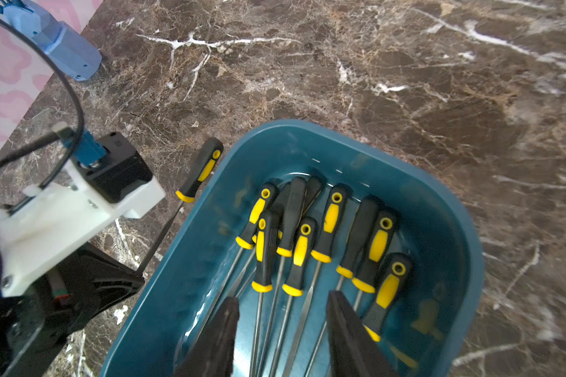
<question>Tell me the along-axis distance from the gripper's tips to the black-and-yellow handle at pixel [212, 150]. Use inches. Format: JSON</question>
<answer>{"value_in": 4.5}</answer>
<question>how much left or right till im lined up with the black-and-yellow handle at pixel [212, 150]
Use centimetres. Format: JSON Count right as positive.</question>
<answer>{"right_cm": -6.0}</answer>
